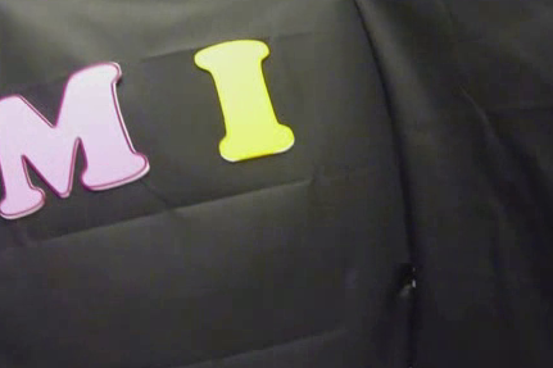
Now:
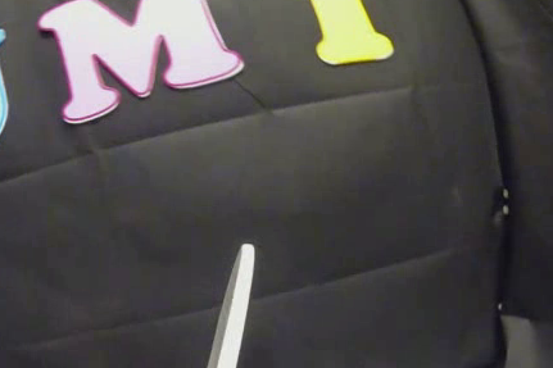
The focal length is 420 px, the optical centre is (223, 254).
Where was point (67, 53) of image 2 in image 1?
[0, 152]
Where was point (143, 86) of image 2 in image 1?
[63, 187]
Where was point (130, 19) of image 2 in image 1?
[52, 120]
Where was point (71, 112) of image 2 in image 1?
[5, 208]
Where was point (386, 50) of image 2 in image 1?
[287, 142]
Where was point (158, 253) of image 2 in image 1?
[81, 329]
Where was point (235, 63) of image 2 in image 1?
[142, 165]
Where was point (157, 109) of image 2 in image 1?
[78, 206]
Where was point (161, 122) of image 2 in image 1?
[82, 216]
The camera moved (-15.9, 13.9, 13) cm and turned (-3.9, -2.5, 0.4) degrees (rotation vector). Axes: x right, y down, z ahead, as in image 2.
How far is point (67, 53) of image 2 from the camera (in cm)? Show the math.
In image 1: (0, 152)
Lens distortion: too large to triangulate
Depth by eye ≈ 71.8 cm
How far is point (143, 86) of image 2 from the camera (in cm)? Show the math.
In image 1: (63, 187)
Lens distortion: too large to triangulate
Depth by eye ≈ 73.8 cm
